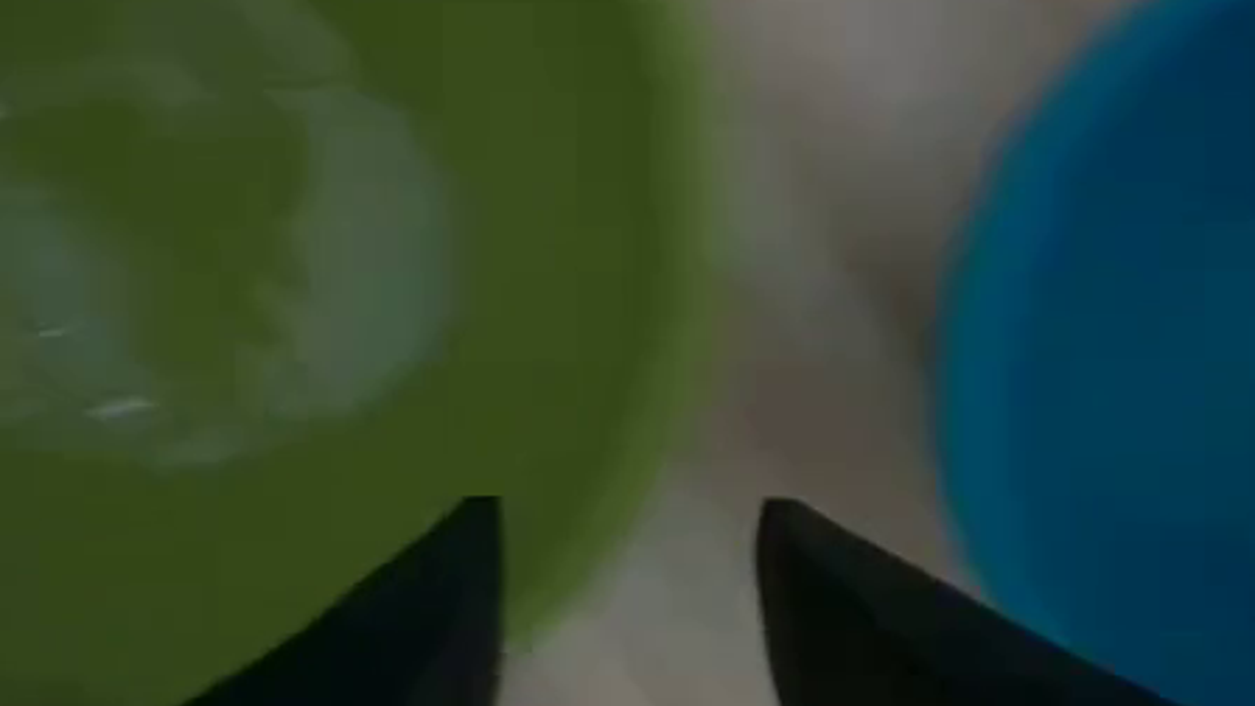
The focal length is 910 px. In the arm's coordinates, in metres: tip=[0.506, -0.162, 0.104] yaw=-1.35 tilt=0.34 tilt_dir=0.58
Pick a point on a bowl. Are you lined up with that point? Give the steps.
Bowl: pixel (1183, 376)
Spot straight below the gripper: (637, 440)
Offset right in the image ≈ 0.116 m
Offset up in the image ≈ 0.016 m
Image right, in the arm's axes = (cos(yaw), sin(yaw)) = (cos(-1.35), sin(-1.35)) = (0.219, -0.976)
Image up, in the arm's axes = (-sin(yaw), cos(yaw)) = (0.976, 0.219)
Move = offset right · image right + offset up · image up = 0.116 · (0.219, -0.976) + 0.016 · (0.976, 0.219) = (0.041, -0.110) m
Target = tip + move = (0.506, -0.162) + (0.041, -0.110) = (0.547, -0.272) m
Length of the move = √(0.041² + (-0.110)²) = 0.117 m
Lined up (within 0.02 m)? 0.117 ≥ 0.02, so no
